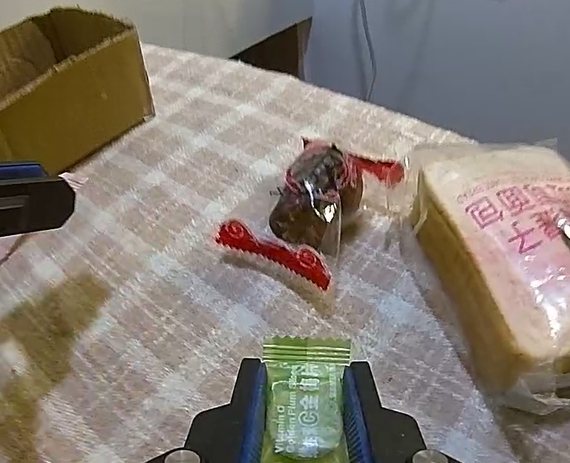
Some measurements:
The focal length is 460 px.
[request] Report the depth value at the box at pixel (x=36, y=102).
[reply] 214mm.
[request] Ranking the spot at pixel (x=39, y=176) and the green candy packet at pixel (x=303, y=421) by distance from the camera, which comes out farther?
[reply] The spot at pixel (x=39, y=176).
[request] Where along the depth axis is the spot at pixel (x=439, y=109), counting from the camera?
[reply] 686mm.
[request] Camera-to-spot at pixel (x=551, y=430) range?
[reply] 134mm.
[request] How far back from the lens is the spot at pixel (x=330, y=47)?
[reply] 750mm.
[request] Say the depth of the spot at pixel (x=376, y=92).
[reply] 749mm.
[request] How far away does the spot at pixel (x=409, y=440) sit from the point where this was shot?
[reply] 84mm.
